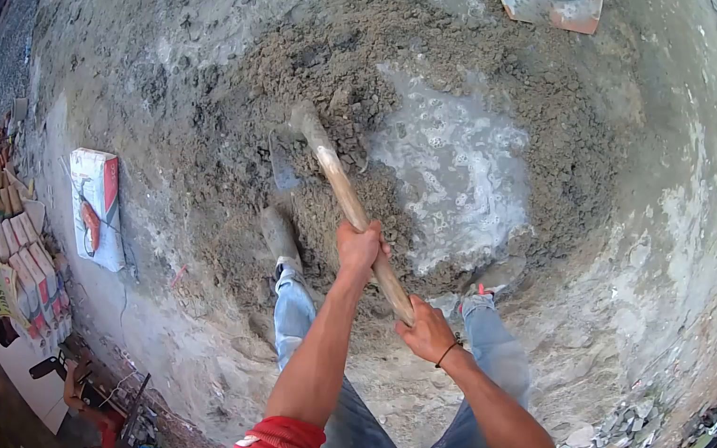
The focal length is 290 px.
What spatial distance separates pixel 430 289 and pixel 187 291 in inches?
41.73

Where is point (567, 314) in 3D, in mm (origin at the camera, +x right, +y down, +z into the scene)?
(978, 429, 1058)

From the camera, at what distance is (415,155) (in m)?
0.79

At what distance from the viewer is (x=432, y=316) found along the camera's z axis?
1.412 ft

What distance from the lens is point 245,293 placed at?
110.1 centimetres

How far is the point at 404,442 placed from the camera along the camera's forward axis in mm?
1308

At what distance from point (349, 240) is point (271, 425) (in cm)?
31.6

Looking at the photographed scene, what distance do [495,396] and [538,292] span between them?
836 millimetres

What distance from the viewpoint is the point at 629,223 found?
0.86 metres

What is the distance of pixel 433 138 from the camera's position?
2.498ft

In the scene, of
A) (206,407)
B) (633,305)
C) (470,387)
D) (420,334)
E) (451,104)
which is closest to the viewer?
(470,387)

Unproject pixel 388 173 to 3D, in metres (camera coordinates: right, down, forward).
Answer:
(0.082, -0.141, 0.791)

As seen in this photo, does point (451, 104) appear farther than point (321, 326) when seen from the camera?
Yes

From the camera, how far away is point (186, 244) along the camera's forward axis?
3.600 ft

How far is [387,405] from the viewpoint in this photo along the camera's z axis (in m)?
1.30

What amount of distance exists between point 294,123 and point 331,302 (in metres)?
0.42

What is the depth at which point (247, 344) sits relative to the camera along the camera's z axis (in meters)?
1.21

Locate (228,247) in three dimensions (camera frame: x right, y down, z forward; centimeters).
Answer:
(-50.9, 8.9, 105.2)

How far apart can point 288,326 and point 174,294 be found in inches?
35.87

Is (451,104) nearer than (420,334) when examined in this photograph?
No

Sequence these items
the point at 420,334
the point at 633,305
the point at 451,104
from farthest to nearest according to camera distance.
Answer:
the point at 633,305 → the point at 451,104 → the point at 420,334

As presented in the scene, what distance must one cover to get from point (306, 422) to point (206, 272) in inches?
38.82

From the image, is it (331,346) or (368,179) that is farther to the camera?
(368,179)
